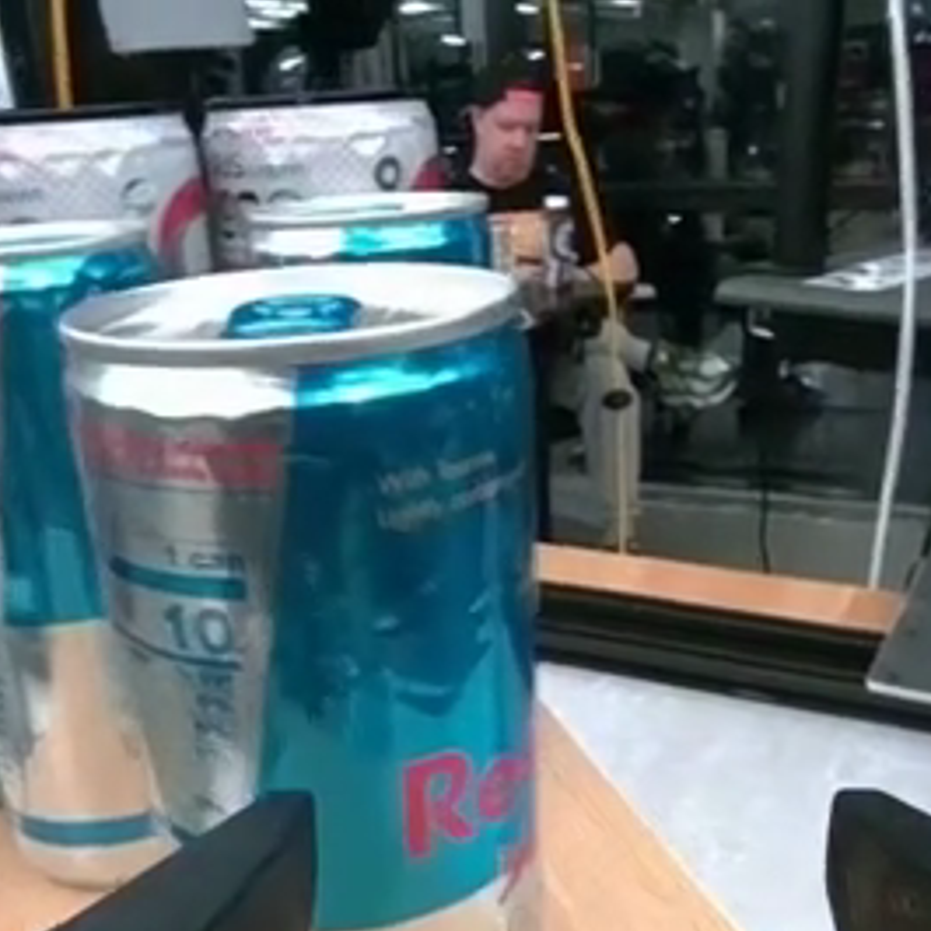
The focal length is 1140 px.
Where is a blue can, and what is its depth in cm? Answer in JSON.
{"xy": [330, 729], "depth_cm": 12.5}
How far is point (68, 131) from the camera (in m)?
0.239
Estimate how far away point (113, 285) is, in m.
0.207
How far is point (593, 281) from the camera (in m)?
2.395
